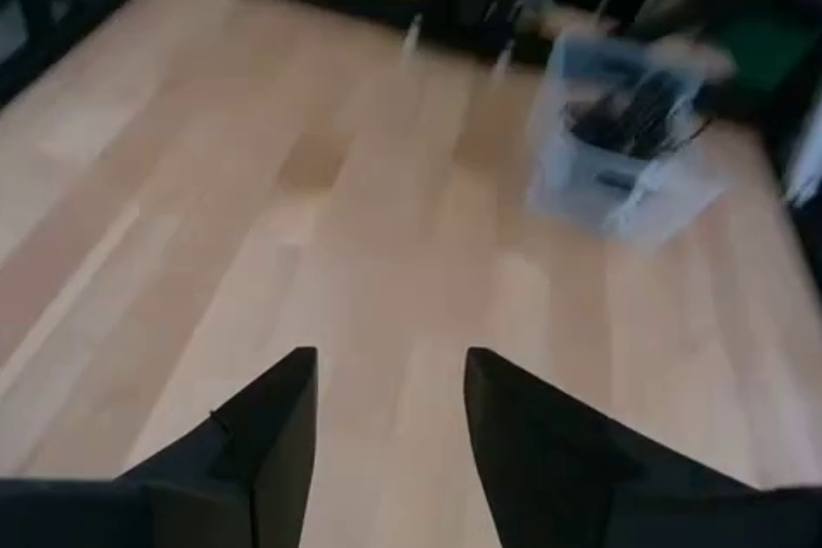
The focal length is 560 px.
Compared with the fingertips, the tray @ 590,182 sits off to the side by 19.5 centimetres right.
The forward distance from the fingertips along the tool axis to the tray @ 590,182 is 35.5 centimetres.
